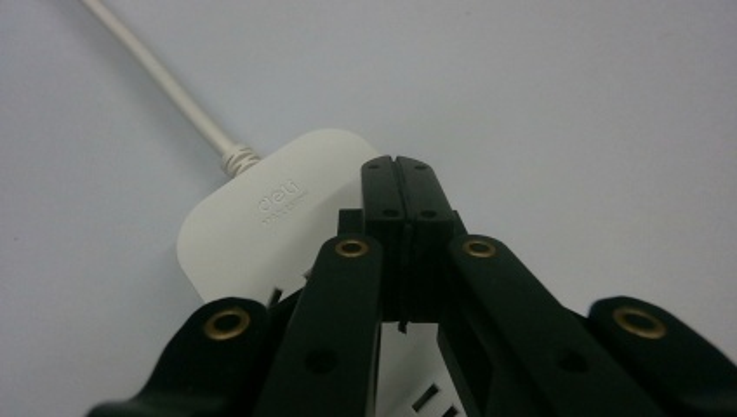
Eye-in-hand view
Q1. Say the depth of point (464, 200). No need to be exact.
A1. 0.15 m

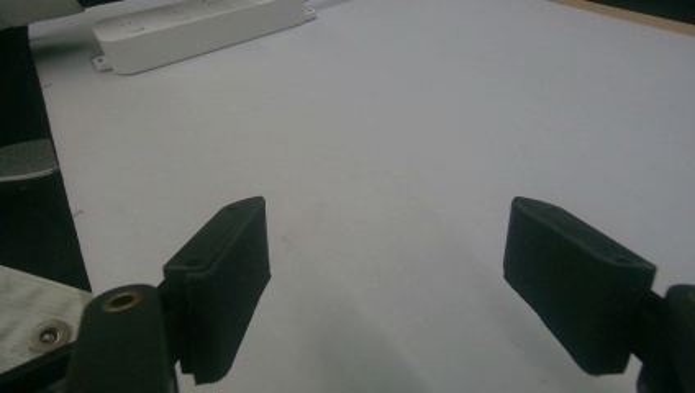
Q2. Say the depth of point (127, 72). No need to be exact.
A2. 0.32 m

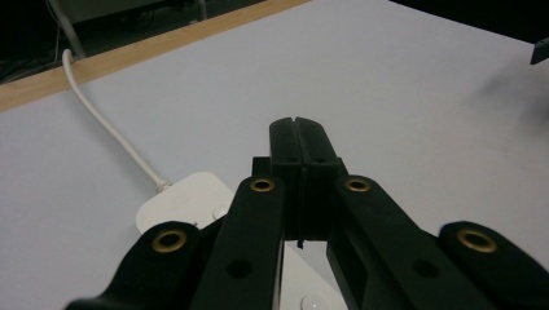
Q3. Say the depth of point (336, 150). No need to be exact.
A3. 0.29 m

